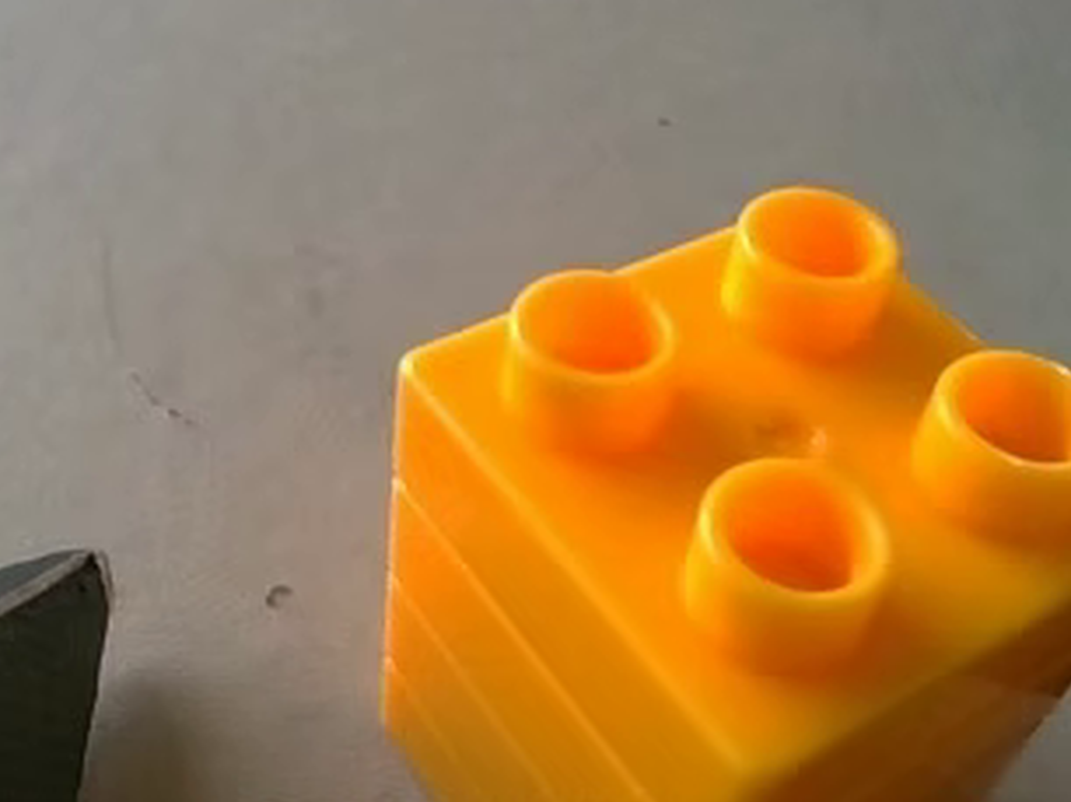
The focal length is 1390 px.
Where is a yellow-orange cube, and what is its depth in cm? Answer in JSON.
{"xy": [764, 635], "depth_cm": 6.7}
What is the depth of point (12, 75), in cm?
16.2
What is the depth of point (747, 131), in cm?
16.0
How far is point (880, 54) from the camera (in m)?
0.17
